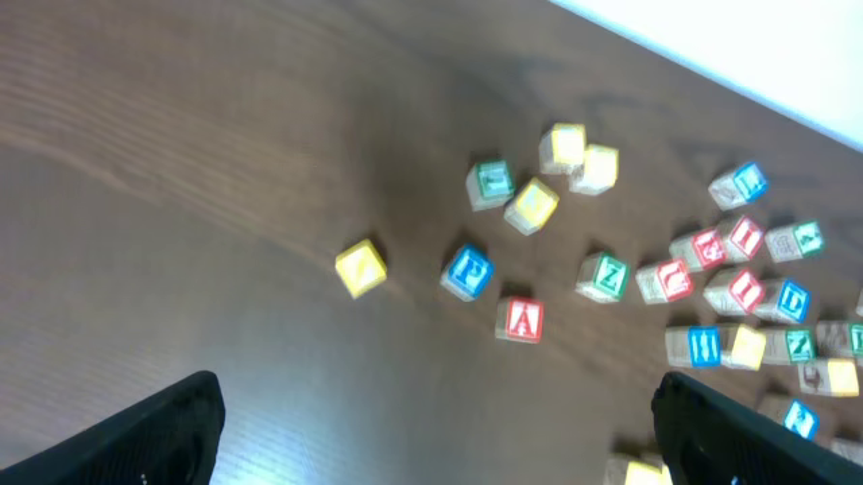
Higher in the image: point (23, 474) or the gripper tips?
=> the gripper tips
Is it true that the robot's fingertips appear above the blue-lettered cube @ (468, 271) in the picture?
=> no
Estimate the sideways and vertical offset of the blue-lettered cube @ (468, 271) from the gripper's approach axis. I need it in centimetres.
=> right 2.7 cm and down 10.3 cm
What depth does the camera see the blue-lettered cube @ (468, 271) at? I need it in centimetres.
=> 35.3 cm
